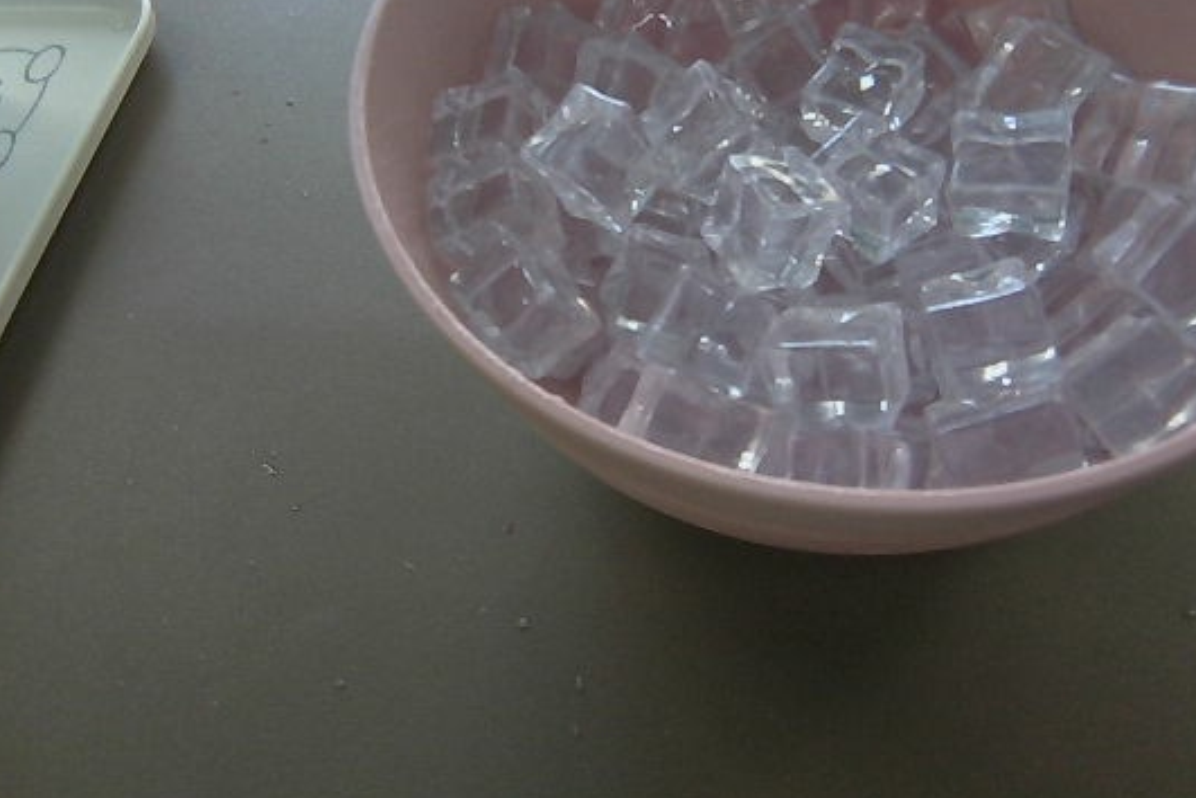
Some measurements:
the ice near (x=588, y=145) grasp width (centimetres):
2.8
